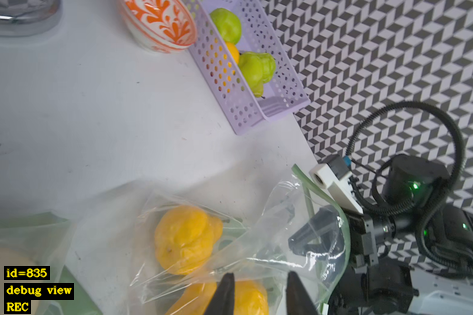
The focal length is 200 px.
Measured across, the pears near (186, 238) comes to 6.7 centimetres.
